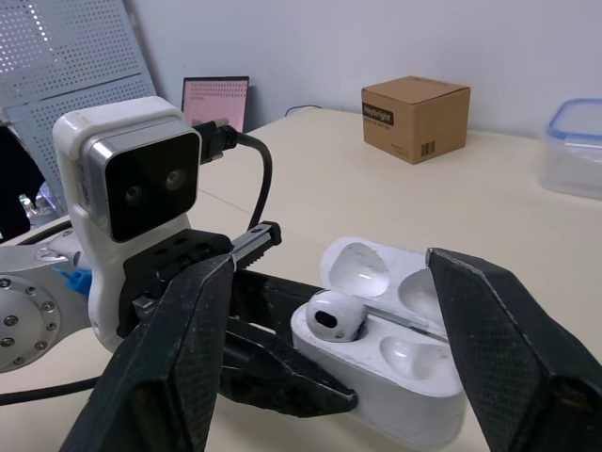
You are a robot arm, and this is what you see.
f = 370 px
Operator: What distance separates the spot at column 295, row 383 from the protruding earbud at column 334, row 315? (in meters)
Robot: Approx. 0.021 m
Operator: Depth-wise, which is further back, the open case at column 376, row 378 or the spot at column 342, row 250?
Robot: The spot at column 342, row 250
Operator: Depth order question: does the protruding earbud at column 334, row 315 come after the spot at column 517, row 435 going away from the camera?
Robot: Yes
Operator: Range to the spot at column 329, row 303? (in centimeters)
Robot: Approx. 10.2 cm
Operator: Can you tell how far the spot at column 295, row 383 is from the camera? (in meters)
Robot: Approx. 0.101 m
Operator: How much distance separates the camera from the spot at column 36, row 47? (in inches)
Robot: Approx. 43.1 in
